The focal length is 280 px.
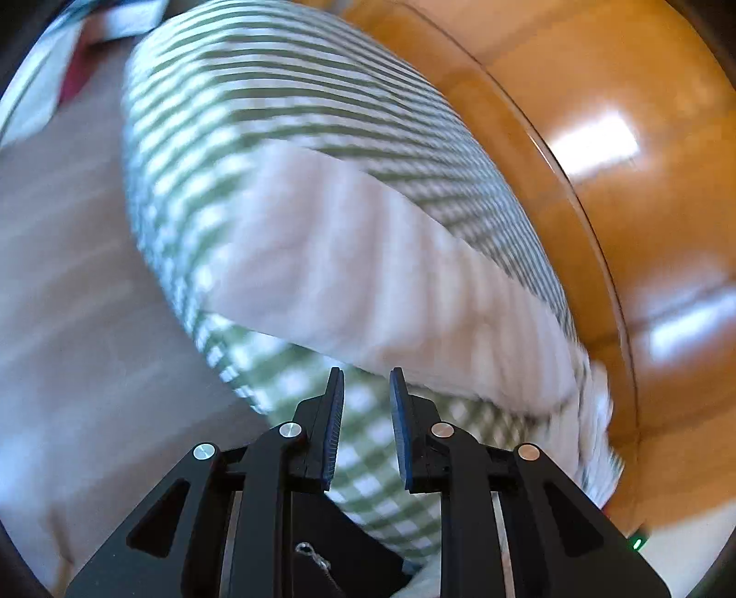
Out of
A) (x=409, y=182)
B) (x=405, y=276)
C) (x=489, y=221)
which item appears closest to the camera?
(x=405, y=276)

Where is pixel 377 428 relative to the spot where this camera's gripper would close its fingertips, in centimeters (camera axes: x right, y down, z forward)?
(0.7, 4.1, 3.7)

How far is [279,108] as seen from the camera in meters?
0.182

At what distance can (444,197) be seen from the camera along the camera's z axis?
0.304 meters

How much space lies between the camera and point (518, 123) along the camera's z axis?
19.95 inches

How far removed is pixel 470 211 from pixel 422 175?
0.314ft

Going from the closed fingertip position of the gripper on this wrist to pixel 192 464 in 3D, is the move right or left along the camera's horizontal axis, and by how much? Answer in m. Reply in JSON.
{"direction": "left", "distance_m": 0.047}

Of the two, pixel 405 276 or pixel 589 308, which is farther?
pixel 589 308

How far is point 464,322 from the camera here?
0.715 ft

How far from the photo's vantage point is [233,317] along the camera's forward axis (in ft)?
0.495

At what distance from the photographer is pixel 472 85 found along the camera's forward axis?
52.3cm

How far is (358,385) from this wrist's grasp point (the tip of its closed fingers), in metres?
0.041

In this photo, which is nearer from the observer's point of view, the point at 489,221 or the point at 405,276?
the point at 405,276

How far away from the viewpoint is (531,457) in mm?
62

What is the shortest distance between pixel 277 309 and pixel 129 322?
57.3 centimetres

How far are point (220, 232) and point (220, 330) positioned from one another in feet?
0.191

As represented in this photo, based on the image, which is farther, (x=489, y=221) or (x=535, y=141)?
(x=535, y=141)

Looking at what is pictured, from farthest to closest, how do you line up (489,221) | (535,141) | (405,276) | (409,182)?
(535,141) → (489,221) → (409,182) → (405,276)

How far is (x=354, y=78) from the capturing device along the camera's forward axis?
0.929 ft

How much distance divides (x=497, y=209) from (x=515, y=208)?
0.374 ft

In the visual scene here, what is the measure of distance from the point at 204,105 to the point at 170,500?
0.781ft

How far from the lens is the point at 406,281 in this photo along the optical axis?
195mm

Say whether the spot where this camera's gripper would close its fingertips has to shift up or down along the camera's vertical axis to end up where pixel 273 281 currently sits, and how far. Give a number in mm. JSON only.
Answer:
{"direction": "up", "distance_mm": 50}

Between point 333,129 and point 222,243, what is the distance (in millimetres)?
148

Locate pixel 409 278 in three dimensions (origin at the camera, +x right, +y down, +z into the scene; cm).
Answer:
(2.9, -2.1, 19.7)

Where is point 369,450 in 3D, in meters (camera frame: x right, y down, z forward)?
(0.001, 0.089, 0.163)

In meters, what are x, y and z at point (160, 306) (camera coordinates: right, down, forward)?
(-0.475, -0.004, 0.527)
